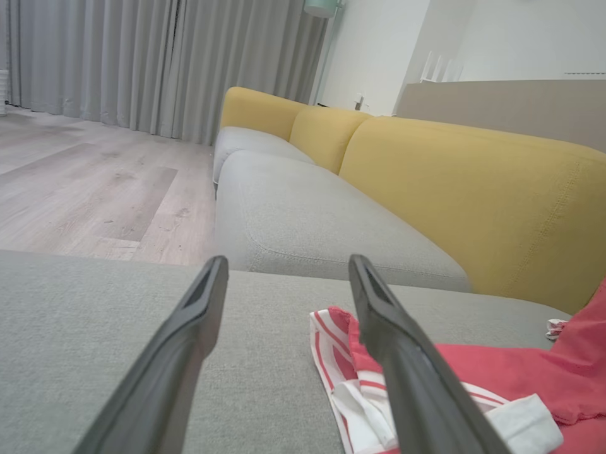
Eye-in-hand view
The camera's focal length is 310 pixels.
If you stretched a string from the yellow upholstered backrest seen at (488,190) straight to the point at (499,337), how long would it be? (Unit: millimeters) 522 mm
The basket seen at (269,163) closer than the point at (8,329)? no basket in view
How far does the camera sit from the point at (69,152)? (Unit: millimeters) 1881 mm
